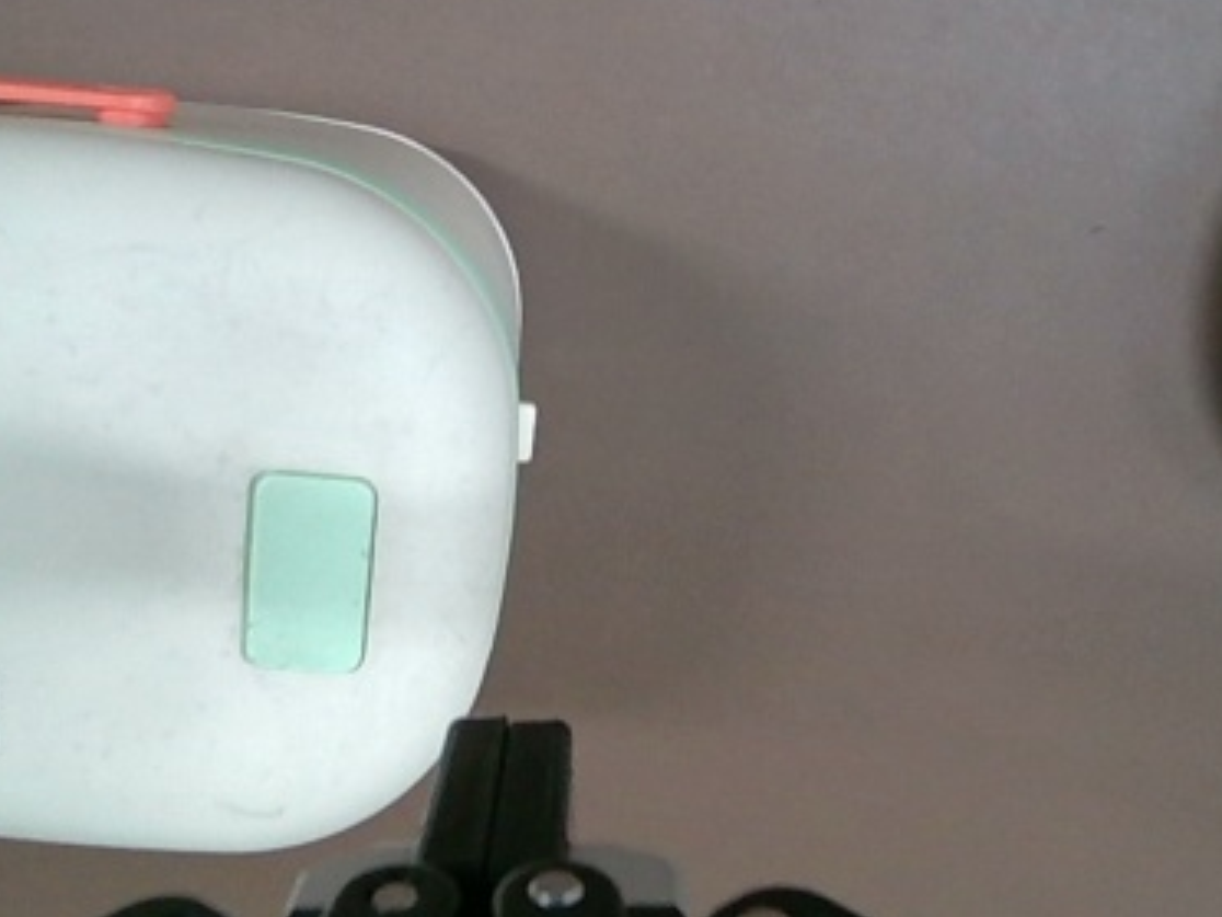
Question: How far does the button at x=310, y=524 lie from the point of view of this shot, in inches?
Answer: About 10.1 inches

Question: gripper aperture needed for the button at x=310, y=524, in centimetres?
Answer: About 2.5 centimetres

